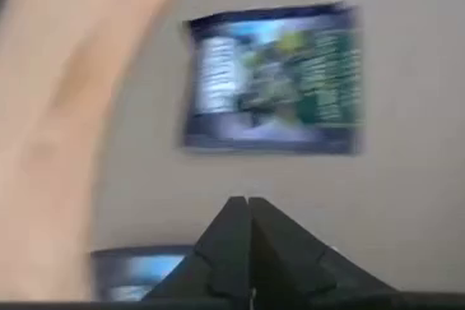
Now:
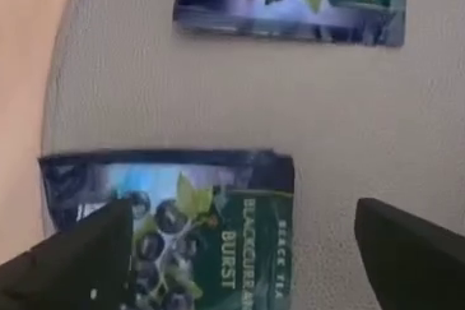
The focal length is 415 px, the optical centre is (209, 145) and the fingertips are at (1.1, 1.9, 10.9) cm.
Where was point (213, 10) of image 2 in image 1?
[213, 136]
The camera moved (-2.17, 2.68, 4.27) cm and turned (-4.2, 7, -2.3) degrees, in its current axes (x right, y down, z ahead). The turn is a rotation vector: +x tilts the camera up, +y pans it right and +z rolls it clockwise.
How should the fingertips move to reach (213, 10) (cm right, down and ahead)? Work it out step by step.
In image 1: (213, 136)
Lens distortion: small
Corrected for the turn = (213, 136) rotated by (4.2, -7, 2.3) degrees = (163, 104)
Disparity in y = 104 - 10 = 94 px
Pixels from centre = 104 - 145 = -41 px
Depth = (focal length * move down - pixels from centre * move ahead) / disparity = (415 * 2.68 - (-41) * 4.27) / 94 = (1112.2 - (-175.07)) / 94 = 1287.27 / 94 = 13.7 cm
Right of the camera = (x - centre x) * depth / focal length = (213 - 209) * 13.7 / 415 = 0.1 cm
Down from the camera = (y - centre y) * depth / focal length = (10 - 145) * 13.7 / 415 = -4.5 cm
From the fingertips = (right, down, depth) - fingertips = (0.1, -4.5, 13.7) - (1.1, 1.9, 10.9) = (-1.0, -6.4, 2.8) cm
Is that point where the fingertips would close? no
